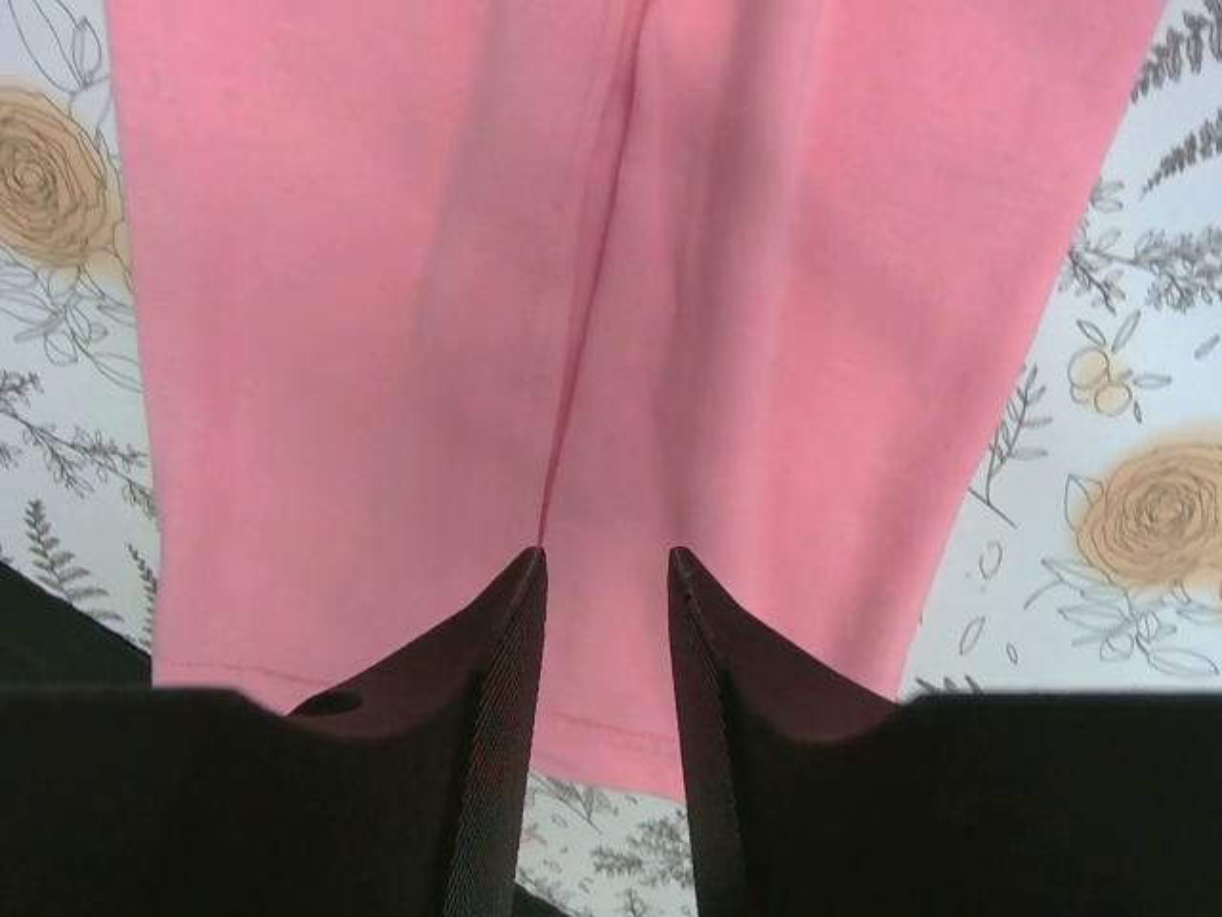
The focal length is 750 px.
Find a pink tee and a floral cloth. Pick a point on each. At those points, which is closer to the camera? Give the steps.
Pink tee: at (613, 281), depth ~ 17.5 cm
Floral cloth: at (1079, 581), depth ~ 19.8 cm
Compare the depths: 17.5 < 19.8
Closer: pink tee
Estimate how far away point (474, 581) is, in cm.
21.4
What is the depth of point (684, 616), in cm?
11.0
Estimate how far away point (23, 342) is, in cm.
19.4
